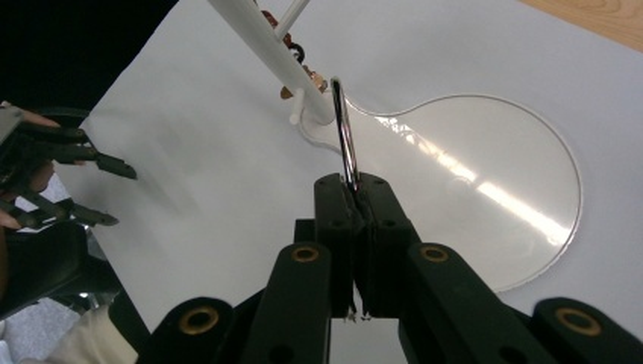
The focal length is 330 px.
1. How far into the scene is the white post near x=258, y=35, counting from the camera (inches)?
8.1 inches.
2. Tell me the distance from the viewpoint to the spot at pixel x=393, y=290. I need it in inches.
3.2 inches.
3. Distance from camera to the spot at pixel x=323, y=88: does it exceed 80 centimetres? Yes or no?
No.
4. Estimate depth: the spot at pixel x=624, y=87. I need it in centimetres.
25.9 centimetres.
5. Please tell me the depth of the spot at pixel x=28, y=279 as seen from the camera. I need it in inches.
19.4 inches.
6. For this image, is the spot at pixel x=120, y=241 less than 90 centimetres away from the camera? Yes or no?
Yes.
